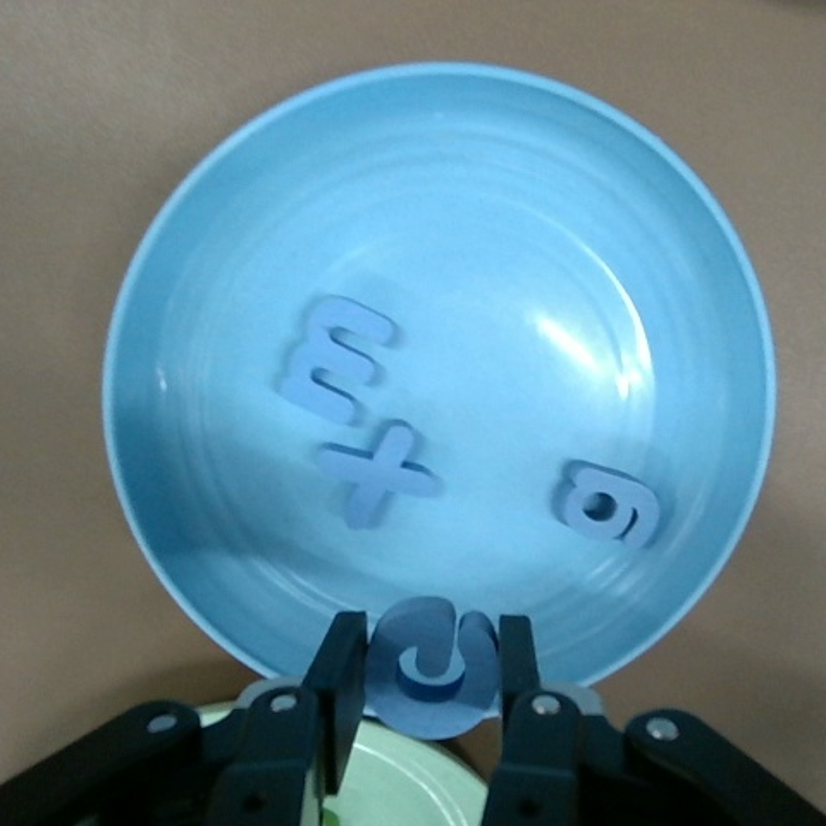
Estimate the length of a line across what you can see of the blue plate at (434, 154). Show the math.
Real span ≈ 19.4 cm
Opposite edges: (104, 364), (775, 379)
Span in the image = √((775 − 104)² + (379 − 364)²) = 671 px
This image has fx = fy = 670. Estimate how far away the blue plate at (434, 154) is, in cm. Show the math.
Distance = focal length × real span ÷ span in the image = 670 × 19.4 ÷ 671 = 19.4 cm
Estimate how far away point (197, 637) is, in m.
0.231
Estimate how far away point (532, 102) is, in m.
0.181
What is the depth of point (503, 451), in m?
0.220
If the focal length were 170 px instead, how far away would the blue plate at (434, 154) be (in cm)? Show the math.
Distance = focal length × real span ÷ span in the image = 170 × 19.4 ÷ 671 = 4.9 cm
